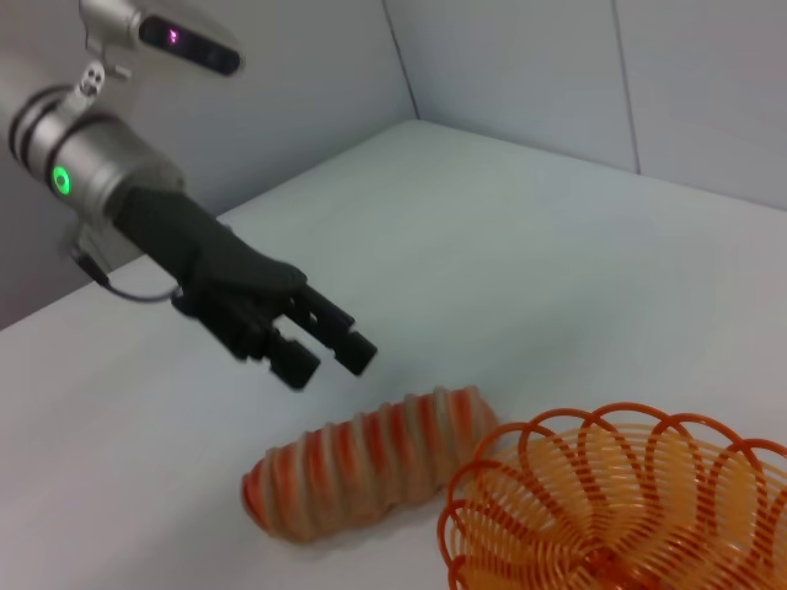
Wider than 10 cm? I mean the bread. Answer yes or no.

No

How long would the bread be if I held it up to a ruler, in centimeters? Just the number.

14.2

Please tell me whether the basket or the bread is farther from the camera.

bread

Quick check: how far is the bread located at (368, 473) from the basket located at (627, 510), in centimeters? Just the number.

13.3

